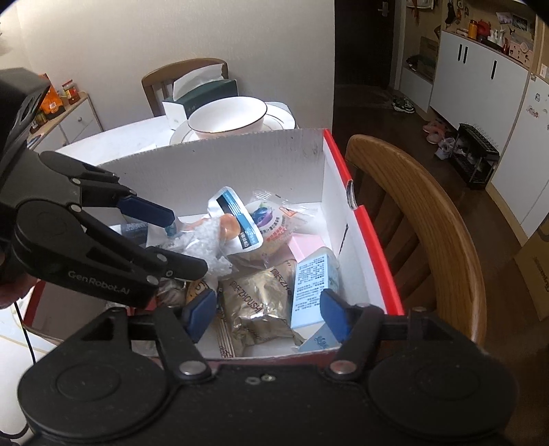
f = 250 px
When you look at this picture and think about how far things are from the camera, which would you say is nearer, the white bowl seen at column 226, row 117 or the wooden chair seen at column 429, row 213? The wooden chair
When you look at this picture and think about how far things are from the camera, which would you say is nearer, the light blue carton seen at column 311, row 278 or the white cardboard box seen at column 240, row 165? The light blue carton
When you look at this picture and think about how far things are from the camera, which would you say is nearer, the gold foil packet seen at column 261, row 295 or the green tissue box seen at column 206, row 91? The gold foil packet
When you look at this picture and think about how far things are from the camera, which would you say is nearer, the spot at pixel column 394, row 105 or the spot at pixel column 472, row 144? The spot at pixel column 472, row 144
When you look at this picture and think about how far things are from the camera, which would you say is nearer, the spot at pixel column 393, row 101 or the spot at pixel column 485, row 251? The spot at pixel column 485, row 251
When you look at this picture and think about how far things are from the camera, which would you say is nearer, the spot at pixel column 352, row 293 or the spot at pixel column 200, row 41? The spot at pixel column 352, row 293
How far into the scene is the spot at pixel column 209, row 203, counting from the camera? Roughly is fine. 253 mm
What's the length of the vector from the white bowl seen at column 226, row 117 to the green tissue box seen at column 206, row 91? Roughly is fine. 148 mm
